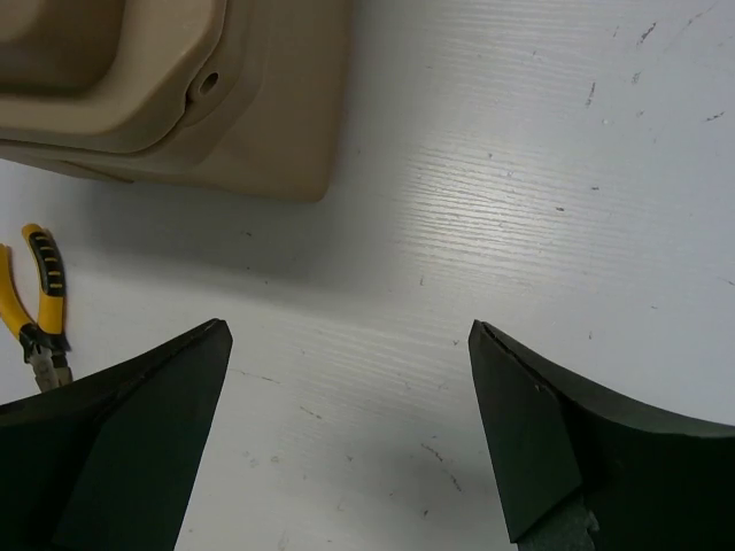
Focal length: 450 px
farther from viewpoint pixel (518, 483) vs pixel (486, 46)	pixel (486, 46)
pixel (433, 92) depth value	28 centimetres
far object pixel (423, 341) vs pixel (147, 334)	pixel (147, 334)
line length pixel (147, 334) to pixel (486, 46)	29 centimetres
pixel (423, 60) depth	28 centimetres
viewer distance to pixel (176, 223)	31 centimetres
